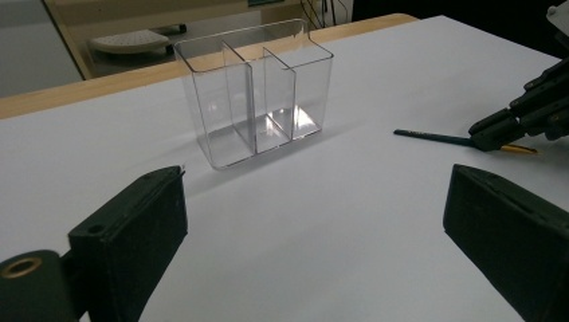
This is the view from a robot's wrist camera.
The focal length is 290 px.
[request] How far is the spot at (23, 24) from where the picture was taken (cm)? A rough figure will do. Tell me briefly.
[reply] Relative to the camera, the spot at (23, 24) sits at a depth of 102 cm.
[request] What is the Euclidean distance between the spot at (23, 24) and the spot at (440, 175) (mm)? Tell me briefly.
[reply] Straight-line distance, the spot at (23, 24) to the spot at (440, 175): 1386 mm.
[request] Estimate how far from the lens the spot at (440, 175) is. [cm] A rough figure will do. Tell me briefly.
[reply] The estimated depth of the spot at (440, 175) from the camera is 28 cm.
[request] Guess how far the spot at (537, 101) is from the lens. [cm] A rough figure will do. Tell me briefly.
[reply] In this image, the depth of the spot at (537, 101) is roughly 27 cm.
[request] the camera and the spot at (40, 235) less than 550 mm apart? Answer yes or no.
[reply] yes
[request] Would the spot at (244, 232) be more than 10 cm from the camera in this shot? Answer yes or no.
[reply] yes
